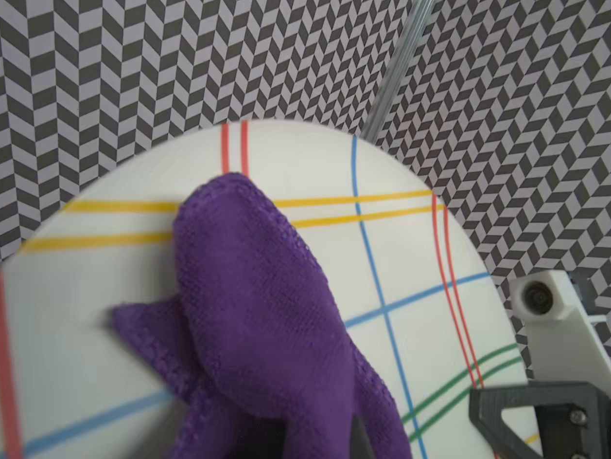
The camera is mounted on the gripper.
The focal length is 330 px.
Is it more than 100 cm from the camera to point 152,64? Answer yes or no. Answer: No
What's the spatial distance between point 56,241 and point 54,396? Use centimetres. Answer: Looks like 3.3 cm.
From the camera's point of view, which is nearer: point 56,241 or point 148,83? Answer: Point 56,241, by the look of it.
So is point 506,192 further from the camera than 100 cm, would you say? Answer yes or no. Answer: No
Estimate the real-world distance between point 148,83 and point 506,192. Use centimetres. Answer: I get 67.0 cm.
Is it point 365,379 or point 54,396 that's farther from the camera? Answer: My answer is point 365,379.
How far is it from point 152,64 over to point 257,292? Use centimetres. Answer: Looks like 49.1 cm.
